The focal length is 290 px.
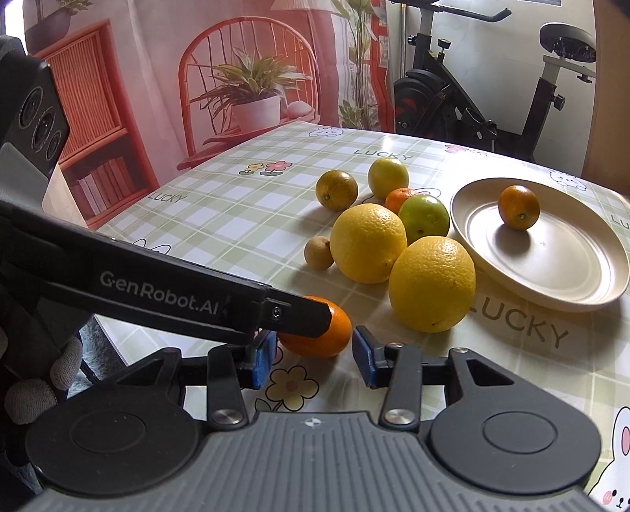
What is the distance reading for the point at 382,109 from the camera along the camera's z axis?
1086 millimetres

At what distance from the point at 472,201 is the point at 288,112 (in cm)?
62.8

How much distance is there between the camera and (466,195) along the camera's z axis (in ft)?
0.851

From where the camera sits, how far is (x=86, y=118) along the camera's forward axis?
0.436 meters

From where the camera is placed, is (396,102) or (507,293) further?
(396,102)

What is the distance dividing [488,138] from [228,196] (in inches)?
31.08

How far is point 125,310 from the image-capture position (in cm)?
6.5

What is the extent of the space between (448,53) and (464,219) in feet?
4.458

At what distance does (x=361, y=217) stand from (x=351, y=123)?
91.4 cm

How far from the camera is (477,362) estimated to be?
7.7cm

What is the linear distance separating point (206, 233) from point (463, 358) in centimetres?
28.1

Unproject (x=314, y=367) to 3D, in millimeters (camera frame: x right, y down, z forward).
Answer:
(0, 63, 166)

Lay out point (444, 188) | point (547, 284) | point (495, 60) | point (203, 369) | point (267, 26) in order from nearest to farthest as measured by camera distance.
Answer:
point (203, 369)
point (547, 284)
point (444, 188)
point (267, 26)
point (495, 60)

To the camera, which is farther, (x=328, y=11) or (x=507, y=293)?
(x=328, y=11)

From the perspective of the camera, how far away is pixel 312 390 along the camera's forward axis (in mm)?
156

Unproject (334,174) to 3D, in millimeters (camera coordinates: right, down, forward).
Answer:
(21, -84, 279)

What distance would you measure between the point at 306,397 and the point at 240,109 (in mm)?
715

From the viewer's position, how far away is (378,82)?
3.328ft

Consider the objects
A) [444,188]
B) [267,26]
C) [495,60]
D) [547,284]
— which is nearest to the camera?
[547,284]

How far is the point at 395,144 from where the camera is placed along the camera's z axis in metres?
0.453

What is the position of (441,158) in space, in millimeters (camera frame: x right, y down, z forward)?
(192, -154, 393)

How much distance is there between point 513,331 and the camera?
0.526 feet

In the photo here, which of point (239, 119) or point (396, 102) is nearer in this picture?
point (239, 119)
